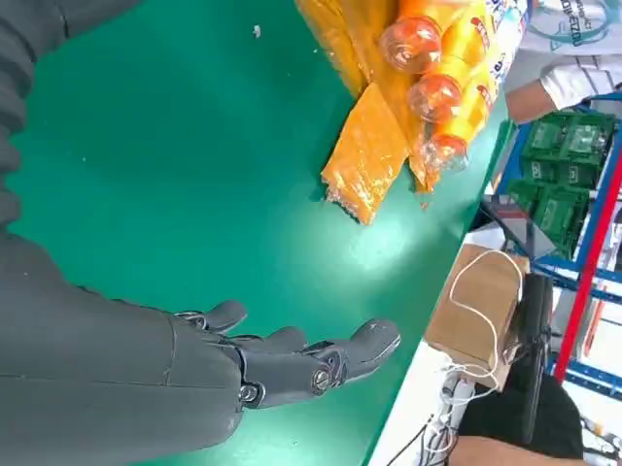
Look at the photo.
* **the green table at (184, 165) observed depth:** 32.1 cm.
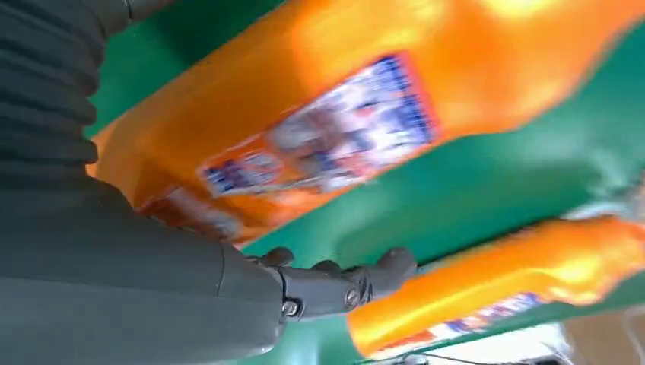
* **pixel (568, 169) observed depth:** 26.7 cm.
